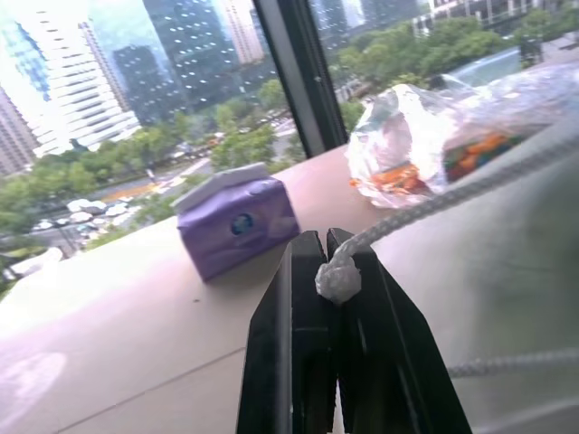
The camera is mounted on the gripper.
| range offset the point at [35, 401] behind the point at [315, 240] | 24.9 centimetres. |
